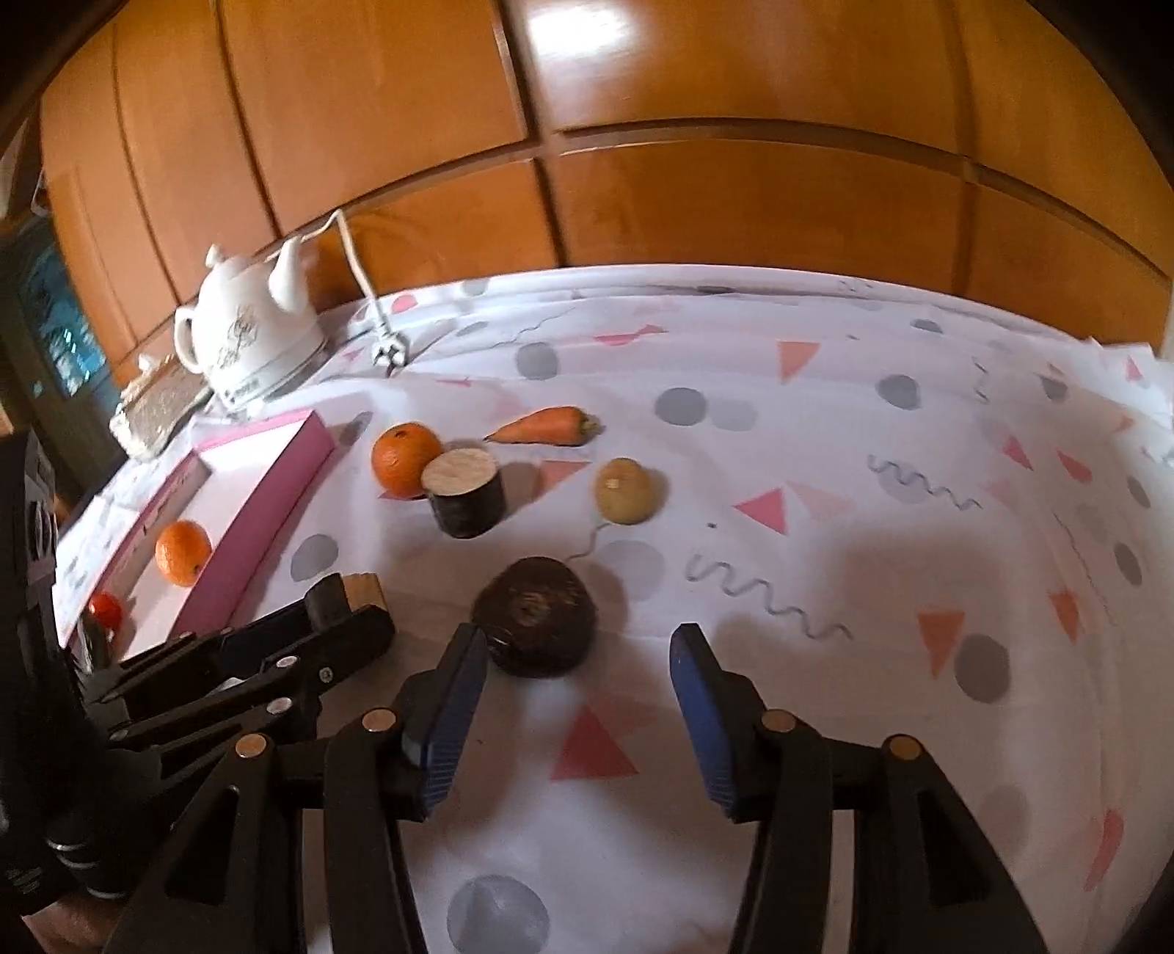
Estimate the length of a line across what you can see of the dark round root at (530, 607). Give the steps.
Real size ≈ 4.3 cm
Edges: (507, 566), (567, 674)
Apparent size = sqrt((567 - 507)^2 + (674 - 566)^2) = 124 px
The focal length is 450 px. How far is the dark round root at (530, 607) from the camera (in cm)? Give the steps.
Depth = focal length * real size / apparent size = 450 * 4.3 / 124 = 15.6 cm
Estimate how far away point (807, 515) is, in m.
0.181
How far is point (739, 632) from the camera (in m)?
0.149
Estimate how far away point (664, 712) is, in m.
0.134
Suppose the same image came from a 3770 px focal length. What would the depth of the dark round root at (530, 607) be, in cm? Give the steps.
Depth = focal length * real size / apparent size = 3770 * 4.3 / 124 = 130.7 cm
